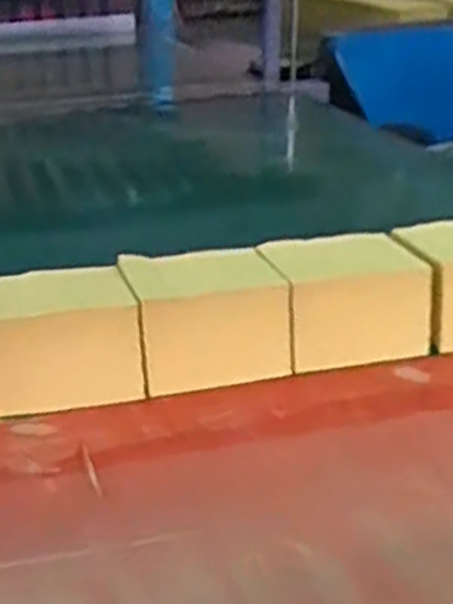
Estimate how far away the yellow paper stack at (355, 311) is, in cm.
103.1
